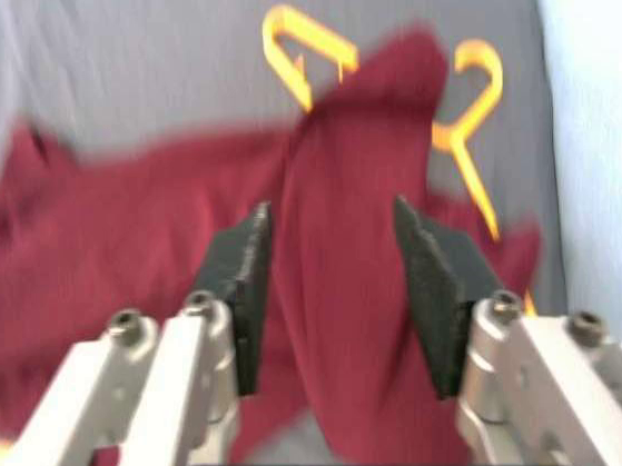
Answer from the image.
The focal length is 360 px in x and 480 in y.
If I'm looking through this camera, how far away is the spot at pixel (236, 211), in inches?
14.5 inches, roughly.

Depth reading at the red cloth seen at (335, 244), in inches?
Roughly 14.4 inches from the viewpoint.

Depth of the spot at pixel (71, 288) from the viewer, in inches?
It's roughly 13.5 inches from the lens.

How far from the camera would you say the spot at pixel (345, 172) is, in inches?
It's about 15.3 inches away.

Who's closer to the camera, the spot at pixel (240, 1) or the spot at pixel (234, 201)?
The spot at pixel (234, 201) sits closer.

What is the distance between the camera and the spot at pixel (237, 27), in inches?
Maybe 18.6 inches.

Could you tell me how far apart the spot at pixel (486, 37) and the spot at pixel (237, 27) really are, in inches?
The distance is about 12.5 inches.

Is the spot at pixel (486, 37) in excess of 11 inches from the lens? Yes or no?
yes

